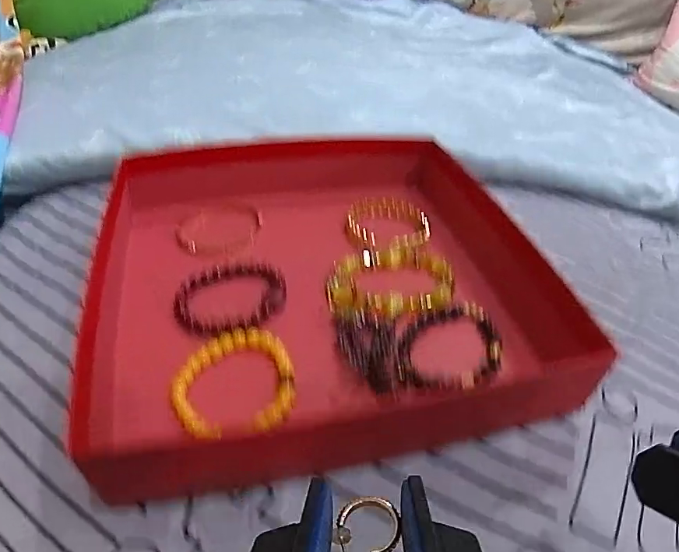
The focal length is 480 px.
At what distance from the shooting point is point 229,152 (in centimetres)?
33.8

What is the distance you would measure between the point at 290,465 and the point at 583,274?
10.47 inches

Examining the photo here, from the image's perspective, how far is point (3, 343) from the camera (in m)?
0.235

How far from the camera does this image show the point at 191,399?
0.218 meters

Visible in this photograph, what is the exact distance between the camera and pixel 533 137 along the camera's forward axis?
0.453 m

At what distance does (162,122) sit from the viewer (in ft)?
1.262

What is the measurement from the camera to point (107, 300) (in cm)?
23.8

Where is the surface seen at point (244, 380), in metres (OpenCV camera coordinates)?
(-0.047, 0.050, 0.229)

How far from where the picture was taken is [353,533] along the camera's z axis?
0.570 feet

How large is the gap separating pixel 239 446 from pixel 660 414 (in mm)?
241

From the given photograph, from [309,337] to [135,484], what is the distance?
0.406 feet

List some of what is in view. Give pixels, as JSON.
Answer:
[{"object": "yellow bracelet", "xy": [233, 384]}, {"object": "gold hoop earring", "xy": [368, 529]}]

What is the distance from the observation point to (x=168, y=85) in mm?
468

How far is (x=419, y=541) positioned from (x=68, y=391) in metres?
0.204

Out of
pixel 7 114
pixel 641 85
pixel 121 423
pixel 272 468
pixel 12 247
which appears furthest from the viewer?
pixel 641 85

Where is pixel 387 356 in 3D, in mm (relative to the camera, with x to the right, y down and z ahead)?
(25, 41, 244)

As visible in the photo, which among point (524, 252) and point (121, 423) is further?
point (524, 252)

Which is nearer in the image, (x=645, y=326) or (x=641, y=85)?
(x=645, y=326)
